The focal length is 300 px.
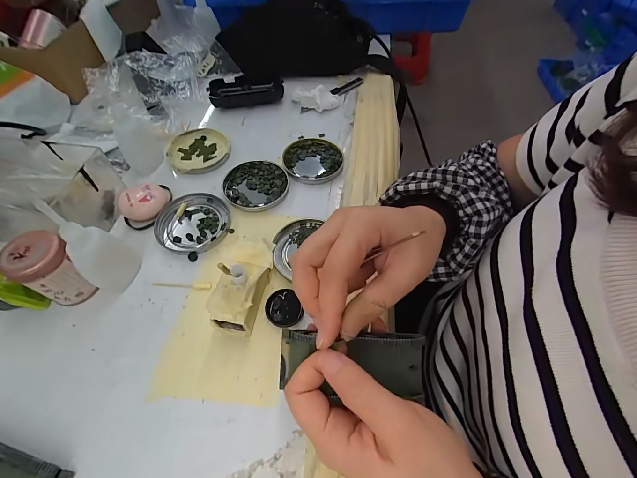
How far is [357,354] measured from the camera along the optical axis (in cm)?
19.4

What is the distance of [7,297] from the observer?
253 mm

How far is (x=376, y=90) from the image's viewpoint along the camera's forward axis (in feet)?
1.619

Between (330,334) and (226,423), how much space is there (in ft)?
0.440

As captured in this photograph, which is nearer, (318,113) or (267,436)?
(267,436)

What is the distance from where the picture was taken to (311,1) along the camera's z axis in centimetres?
44.3

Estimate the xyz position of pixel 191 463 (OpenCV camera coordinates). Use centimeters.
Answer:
(-9.4, 16.6, 22.0)

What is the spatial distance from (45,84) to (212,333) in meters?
0.409

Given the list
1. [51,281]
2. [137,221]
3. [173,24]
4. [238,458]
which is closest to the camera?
[238,458]

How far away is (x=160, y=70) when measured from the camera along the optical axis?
458 millimetres

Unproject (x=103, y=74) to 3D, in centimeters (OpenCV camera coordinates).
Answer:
(-33.9, -25.9, 46.9)

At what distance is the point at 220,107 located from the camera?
0.454 m

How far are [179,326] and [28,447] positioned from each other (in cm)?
12.5

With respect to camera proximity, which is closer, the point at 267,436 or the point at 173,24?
the point at 267,436

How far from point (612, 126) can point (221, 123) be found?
1.453 ft

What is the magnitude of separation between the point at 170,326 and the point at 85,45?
0.474m

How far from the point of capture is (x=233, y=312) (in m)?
0.245

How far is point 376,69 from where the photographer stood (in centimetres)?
52.5

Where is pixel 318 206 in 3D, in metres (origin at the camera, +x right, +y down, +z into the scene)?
(0.000, -0.039, 0.365)

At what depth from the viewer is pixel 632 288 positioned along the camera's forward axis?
158 millimetres

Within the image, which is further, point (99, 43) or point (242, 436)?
point (99, 43)

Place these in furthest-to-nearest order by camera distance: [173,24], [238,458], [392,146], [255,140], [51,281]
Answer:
1. [173,24]
2. [255,140]
3. [392,146]
4. [51,281]
5. [238,458]

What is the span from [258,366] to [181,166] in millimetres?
275
